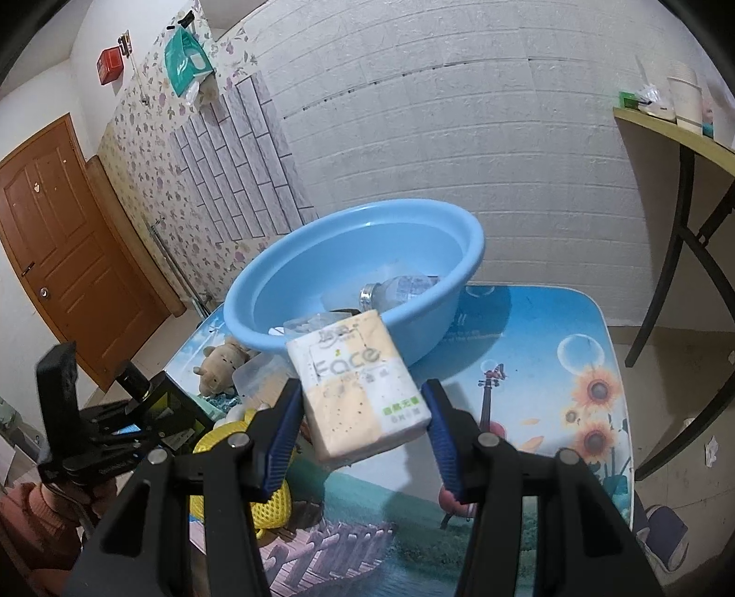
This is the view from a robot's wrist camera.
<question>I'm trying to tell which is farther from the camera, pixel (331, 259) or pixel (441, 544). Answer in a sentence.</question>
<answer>Between pixel (331, 259) and pixel (441, 544), the object deeper in the scene is pixel (331, 259).</answer>
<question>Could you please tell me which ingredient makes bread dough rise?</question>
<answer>Yeast, usually.</answer>
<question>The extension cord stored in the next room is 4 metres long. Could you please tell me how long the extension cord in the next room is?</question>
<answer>The extension cord is 4 metres long.</answer>
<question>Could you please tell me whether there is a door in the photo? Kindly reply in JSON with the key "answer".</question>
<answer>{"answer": "yes"}</answer>
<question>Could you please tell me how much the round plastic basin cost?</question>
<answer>I'm sorry, but I can't tell the basin's price from the photo.</answer>
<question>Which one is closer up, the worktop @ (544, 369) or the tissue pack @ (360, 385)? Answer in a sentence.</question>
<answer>The worktop @ (544, 369) and the tissue pack @ (360, 385) differ in depth, and the closer of them is the tissue pack.</answer>
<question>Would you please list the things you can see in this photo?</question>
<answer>I can see a blue basin holding a clear bottle, a soft pack held between dark gripper fingers, a plush toy, a yellow mesh-like item, a table with a flower and violin print, a brown door, a shoe and a side table with cups.</answer>
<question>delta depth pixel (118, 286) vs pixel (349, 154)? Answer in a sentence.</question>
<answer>How much farther pixel (118, 286) is than pixel (349, 154) from the camera: 79.7 cm.</answer>
